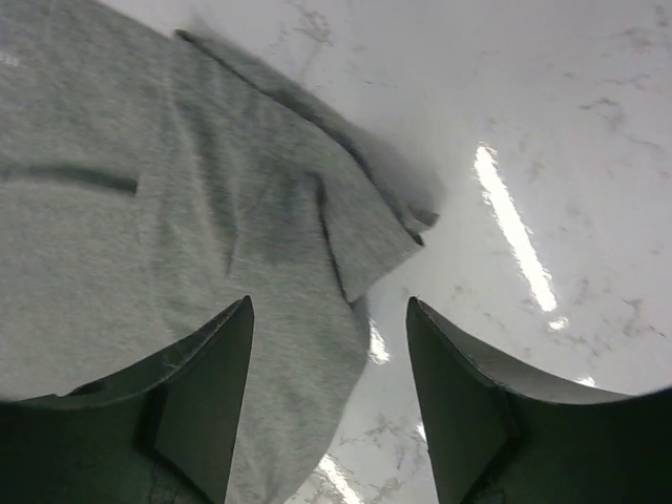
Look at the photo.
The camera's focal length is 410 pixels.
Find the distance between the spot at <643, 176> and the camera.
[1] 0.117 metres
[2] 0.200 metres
[2]
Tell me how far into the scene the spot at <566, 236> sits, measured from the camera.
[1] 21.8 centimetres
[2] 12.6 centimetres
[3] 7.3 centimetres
[1]
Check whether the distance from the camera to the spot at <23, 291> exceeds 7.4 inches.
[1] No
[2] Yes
[2]
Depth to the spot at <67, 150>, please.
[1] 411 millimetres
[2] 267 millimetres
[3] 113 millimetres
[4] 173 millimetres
[2]
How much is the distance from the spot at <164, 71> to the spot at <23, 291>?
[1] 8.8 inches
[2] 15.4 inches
[1]
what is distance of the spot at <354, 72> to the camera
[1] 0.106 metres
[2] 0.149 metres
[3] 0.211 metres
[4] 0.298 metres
[3]
